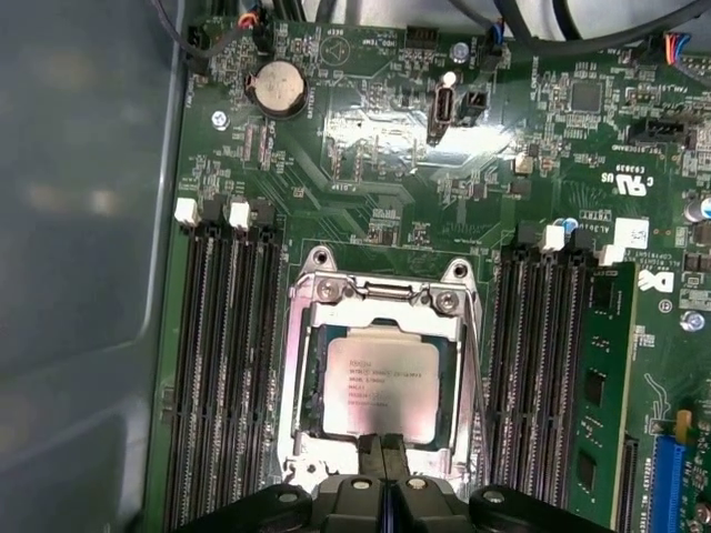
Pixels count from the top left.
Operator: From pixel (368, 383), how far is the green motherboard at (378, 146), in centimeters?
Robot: 9.5 cm.
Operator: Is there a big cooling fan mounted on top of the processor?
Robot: No, the top of the processor is uncovered.
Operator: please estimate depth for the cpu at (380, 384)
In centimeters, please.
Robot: 17.0 cm.
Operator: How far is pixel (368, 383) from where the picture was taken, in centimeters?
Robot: 17.0 cm.
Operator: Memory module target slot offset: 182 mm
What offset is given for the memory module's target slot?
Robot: 182 mm
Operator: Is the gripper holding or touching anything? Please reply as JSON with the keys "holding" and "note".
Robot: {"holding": null, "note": "The fingers are together over the lower part of the processor, with no object visibly held; contact is unclear."}
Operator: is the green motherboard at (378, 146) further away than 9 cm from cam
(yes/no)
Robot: Yes.
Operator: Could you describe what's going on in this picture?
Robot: A black gripper reaches in from the bottom edge over a green computer motherboard with a processor sitting in a silver metal socket. Banks of black memory slots flank the socket, with a green memory module fitted on the right side. A round coin battery and some cables are near the top, and a plain grey surface fills the left side.
